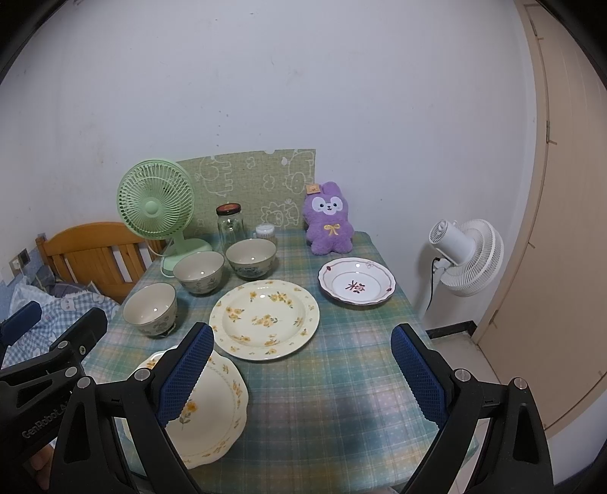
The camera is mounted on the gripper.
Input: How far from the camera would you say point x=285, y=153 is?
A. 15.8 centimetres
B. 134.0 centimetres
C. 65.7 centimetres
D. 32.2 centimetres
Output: C.
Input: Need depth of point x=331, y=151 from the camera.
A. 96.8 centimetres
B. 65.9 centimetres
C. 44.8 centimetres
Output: B.
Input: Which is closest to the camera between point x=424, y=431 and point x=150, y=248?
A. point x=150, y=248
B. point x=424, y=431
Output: B.
